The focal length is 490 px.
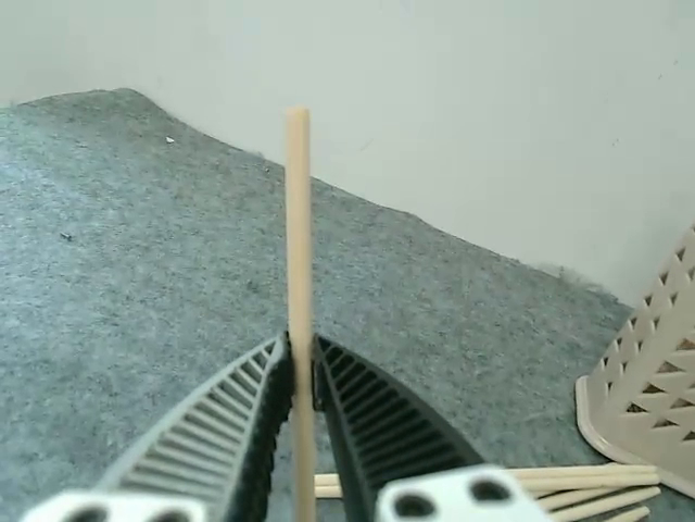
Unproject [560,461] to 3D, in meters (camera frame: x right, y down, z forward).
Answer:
(0.109, 0.100, 0.251)

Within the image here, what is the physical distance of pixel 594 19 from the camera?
1.194 feet

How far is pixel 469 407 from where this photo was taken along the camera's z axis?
0.865ft

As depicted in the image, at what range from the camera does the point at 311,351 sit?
0.129 metres

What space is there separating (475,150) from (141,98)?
0.309 m

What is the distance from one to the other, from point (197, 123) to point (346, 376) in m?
0.426

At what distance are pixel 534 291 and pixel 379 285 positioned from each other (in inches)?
4.96

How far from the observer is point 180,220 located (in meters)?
0.331

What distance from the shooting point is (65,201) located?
0.318 m

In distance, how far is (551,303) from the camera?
359mm

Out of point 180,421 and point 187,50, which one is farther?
point 187,50

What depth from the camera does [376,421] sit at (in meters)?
0.096

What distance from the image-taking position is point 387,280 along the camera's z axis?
33.2cm

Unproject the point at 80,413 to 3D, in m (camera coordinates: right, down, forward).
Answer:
(-0.114, 0.064, 0.211)

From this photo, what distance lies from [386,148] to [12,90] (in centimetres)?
44.4

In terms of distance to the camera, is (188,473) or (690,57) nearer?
(188,473)

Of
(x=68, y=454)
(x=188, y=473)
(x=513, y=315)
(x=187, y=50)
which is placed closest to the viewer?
(x=188, y=473)
